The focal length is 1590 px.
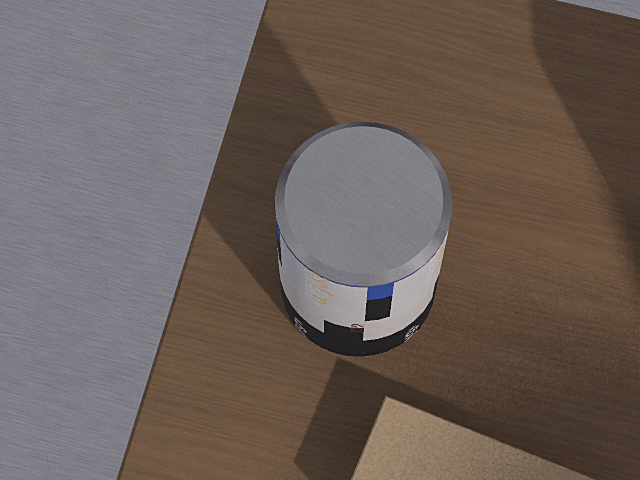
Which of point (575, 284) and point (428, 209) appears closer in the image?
point (428, 209)

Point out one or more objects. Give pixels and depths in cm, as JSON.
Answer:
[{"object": "can", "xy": [361, 236], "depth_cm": 65.5}]

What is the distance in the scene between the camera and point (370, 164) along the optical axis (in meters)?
0.67

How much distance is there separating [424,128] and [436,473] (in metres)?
0.18

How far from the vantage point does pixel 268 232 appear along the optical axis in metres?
0.77

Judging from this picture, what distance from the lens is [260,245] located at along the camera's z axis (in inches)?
30.34

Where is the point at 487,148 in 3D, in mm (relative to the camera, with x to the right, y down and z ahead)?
(83, -45, 789)

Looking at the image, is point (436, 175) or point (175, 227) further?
point (175, 227)

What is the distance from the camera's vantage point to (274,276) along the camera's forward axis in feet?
2.51

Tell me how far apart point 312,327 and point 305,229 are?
0.274ft

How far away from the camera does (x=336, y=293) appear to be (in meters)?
0.67

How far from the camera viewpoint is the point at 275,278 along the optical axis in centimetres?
76.5

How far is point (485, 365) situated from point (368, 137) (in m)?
0.14

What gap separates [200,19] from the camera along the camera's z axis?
177.4cm

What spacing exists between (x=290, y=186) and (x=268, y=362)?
119mm

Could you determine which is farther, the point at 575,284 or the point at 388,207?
the point at 575,284

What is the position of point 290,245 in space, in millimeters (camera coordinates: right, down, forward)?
(-12, 2, 657)

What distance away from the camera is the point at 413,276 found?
0.66m
